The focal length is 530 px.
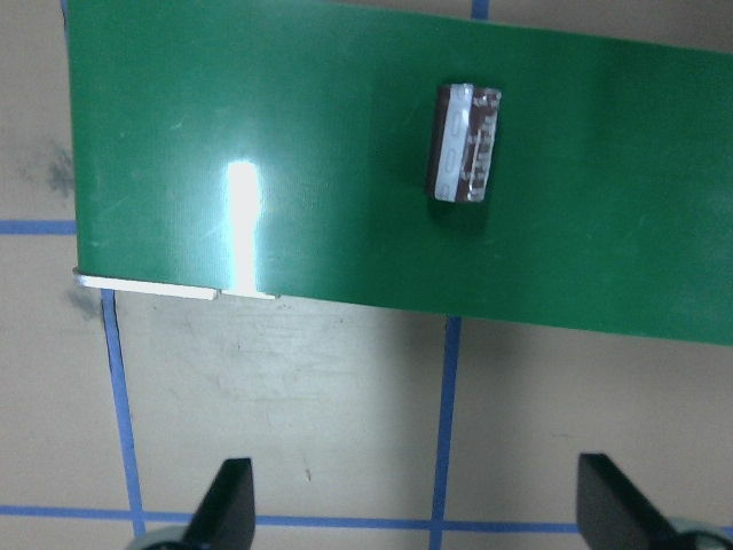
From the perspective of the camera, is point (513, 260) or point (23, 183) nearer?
point (513, 260)

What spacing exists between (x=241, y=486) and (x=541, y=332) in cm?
28.8

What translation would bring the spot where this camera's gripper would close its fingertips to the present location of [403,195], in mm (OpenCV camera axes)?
(5, -100, 116)

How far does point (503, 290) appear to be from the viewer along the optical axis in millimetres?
289

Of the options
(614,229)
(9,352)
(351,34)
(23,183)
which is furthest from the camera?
(9,352)

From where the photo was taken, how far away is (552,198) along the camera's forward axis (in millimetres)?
277

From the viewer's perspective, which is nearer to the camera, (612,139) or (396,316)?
(612,139)

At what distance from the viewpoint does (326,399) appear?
0.394 metres

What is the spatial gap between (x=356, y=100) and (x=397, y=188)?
49 millimetres

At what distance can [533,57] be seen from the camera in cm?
25.8

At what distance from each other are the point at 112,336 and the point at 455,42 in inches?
11.90

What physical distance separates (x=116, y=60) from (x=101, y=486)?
32.9cm

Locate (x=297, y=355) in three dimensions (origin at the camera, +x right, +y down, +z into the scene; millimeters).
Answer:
(-54, 59, 384)

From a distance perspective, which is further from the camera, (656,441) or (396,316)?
(656,441)

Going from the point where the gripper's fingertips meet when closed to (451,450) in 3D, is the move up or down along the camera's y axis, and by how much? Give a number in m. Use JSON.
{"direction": "down", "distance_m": 0.077}

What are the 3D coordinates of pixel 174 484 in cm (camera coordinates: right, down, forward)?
(-15.5, 16.6, 41.8)

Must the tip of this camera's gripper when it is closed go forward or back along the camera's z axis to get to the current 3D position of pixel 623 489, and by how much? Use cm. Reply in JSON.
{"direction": "back", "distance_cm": 3.7}

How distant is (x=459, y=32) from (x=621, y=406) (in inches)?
11.49

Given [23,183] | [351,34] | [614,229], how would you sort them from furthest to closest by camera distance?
[23,183]
[614,229]
[351,34]

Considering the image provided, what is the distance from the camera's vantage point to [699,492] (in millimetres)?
414

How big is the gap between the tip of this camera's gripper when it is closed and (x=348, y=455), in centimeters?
26.2

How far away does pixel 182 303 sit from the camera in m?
0.373

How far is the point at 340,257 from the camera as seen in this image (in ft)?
0.939

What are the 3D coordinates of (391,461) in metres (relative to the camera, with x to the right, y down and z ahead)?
(0.015, 0.144, 0.409)

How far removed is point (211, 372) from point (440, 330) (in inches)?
6.69

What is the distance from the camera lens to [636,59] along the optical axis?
0.258 m

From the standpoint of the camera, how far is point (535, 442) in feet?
1.319
